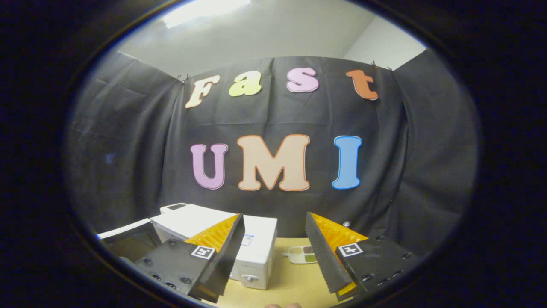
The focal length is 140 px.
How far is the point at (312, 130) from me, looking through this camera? 0.638m.
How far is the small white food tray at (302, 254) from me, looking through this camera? 0.466m.
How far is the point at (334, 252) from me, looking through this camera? 0.066m.
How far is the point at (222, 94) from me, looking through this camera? 0.724m.
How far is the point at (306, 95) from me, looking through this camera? 0.646m.
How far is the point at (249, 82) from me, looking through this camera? 0.699m.
